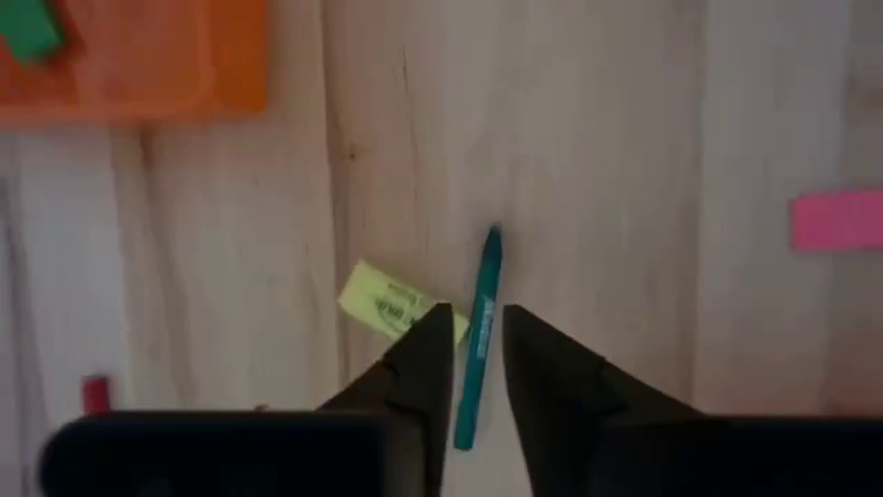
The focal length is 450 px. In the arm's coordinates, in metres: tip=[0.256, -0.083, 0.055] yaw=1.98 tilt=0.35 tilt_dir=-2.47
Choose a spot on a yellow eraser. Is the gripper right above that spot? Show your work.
Yellow eraser: pixel (388, 304)
Spot straight below the gripper: (486, 300)
Gap right in the picture ≈ -0.038 m
Gap up in the picture ≈ -0.001 m
Picture right, in the arm's axes = (cos(yaw), sin(yaw)) = (cos(1.98), sin(1.98)) = (-0.398, 0.917)
Picture up, in the arm's axes = (-sin(yaw), cos(yaw)) = (-0.917, -0.398)
Move = gap right · picture right + gap up · picture up = -0.038 · (-0.398, 0.917) + (-0.001) · (-0.917, -0.398) = (0.016, -0.034) m
New position = tip + move = (0.256, -0.083) + (0.016, -0.034) = (0.272, -0.117) m
Length of the move = √(0.016² + (-0.034)²) = 0.038 m
Lined up (within 0.02 m)? 0.038 ≥ 0.02, so no
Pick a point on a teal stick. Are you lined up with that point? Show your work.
Teal stick: pixel (491, 254)
Spot straight below the gripper: (486, 300)
Gap right in the picture ≈ 0.002 m
Gap up in the picture ≈ 0.018 m
Picture right, in the arm's axes = (cos(yaw), sin(yaw)) = (cos(1.98), sin(1.98)) = (-0.398, 0.917)
Picture up, in the arm's axes = (-sin(yaw), cos(yaw)) = (-0.917, -0.398)
Move = gap right · picture right + gap up · picture up = 0.002 · (-0.398, 0.917) + 0.018 · (-0.917, -0.398) = (-0.017, -0.005) m
New position = tip + move = (0.256, -0.083) + (-0.017, -0.005) = (0.239, -0.088) m
Length of the move = √((-0.017)² + (-0.005)²) = 0.018 m
Lined up (within 0.02 m)? 0.018 < 0.02, so yes
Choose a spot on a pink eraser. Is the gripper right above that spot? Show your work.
Pink eraser: pixel (838, 216)
Spot straight below the gripper: (486, 300)
Gap right in the picture ≈ 0.127 m
Gap up in the picture ≈ 0.032 m
Picture right, in the arm's axes = (cos(yaw), sin(yaw)) = (cos(1.98), sin(1.98)) = (-0.398, 0.917)
Picture up, in the arm's axes = (-sin(yaw), cos(yaw)) = (-0.917, -0.398)
Move = gap right · picture right + gap up · picture up = 0.127 · (-0.398, 0.917) + 0.032 · (-0.917, -0.398) = (-0.080, 0.104) m
New position = tip + move = (0.256, -0.083) + (-0.080, 0.104) = (0.176, 0.021) m
Length of the move = √((-0.080)² + 0.104²) = 0.131 m
Lined up (within 0.02 m)? 0.131 ≥ 0.02, so no
